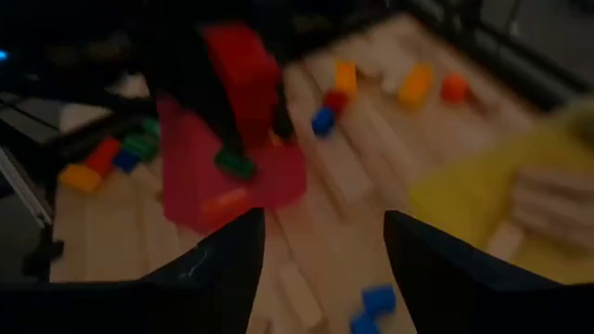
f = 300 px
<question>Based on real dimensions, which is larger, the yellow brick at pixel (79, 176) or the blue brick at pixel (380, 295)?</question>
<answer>the yellow brick</answer>
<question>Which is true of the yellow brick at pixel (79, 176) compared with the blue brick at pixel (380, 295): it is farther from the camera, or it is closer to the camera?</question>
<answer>farther</answer>
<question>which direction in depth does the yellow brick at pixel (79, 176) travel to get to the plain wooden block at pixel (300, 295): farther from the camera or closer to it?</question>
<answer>closer</answer>
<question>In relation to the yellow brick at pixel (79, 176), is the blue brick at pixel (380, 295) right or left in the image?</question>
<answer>right</answer>
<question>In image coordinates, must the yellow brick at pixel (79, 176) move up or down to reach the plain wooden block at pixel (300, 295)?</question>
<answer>down</answer>
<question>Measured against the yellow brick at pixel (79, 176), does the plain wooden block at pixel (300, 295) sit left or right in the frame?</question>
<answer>right</answer>
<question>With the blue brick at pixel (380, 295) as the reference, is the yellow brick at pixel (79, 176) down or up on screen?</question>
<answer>up</answer>
